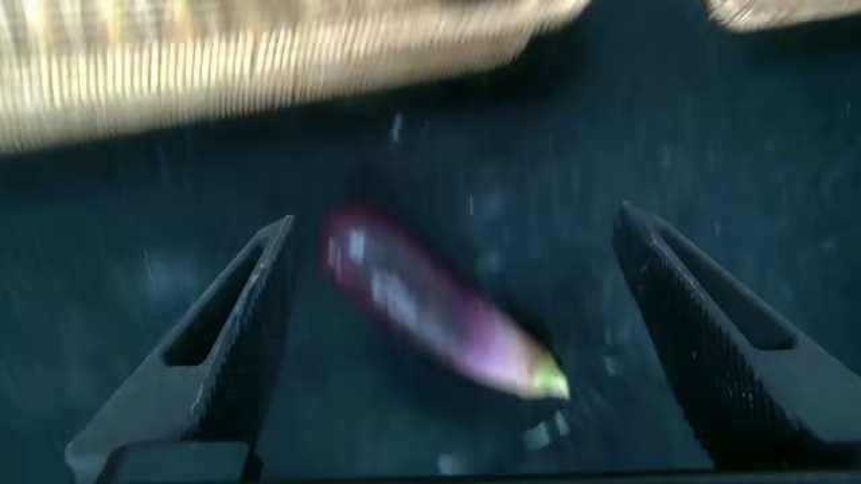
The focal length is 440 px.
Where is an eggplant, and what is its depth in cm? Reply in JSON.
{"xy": [378, 264], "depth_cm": 20.1}
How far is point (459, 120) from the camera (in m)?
0.235
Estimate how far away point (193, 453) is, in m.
0.062
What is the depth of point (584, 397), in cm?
27.1
